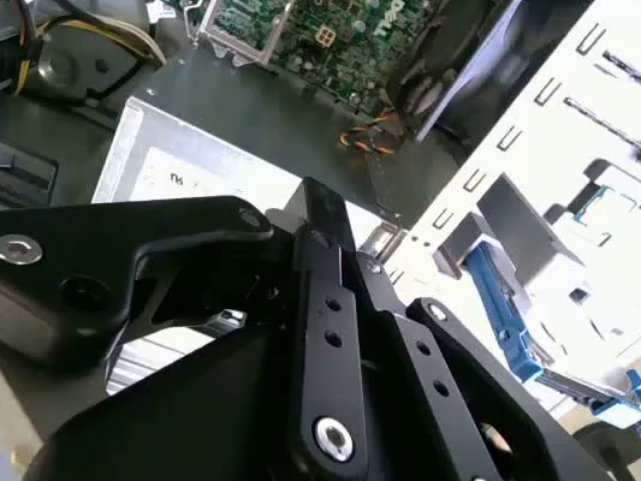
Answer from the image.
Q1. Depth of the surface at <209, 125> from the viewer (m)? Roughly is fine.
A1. ~0.21 m

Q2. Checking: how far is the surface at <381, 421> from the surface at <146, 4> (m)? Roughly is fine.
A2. ~0.32 m

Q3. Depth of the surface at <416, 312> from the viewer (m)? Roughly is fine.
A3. ~0.12 m

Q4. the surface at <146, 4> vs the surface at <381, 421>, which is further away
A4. The surface at <146, 4>

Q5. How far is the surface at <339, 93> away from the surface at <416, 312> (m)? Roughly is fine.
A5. ~0.26 m

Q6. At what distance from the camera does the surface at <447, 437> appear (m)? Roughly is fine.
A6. ~0.07 m

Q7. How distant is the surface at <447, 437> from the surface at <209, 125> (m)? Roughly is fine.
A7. ~0.18 m

